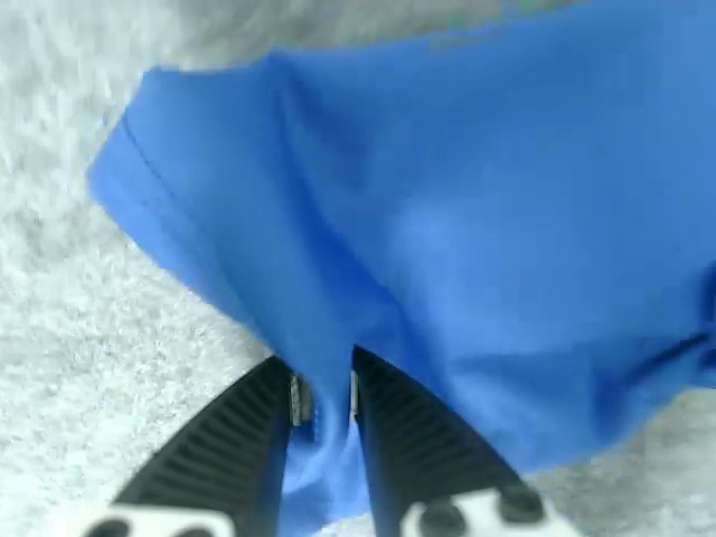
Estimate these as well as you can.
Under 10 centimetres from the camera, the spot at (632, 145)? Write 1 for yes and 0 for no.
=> 0
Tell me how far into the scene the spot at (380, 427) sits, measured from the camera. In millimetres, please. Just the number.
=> 102
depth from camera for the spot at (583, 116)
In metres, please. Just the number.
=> 0.146
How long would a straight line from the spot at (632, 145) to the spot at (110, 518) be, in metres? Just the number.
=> 0.157
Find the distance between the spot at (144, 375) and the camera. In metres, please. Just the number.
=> 0.189
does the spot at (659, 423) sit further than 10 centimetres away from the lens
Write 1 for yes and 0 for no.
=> 1
